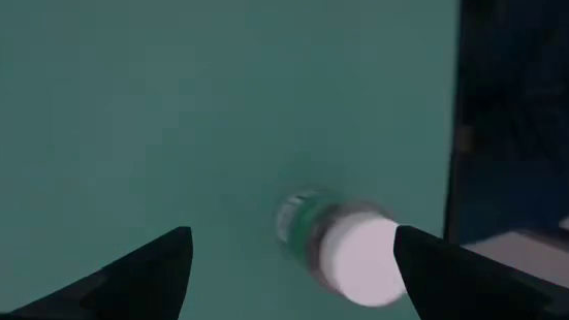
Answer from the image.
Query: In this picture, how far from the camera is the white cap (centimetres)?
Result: 18.0
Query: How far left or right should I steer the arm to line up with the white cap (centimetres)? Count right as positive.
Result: +4.1
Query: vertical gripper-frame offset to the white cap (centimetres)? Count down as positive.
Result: +4.6
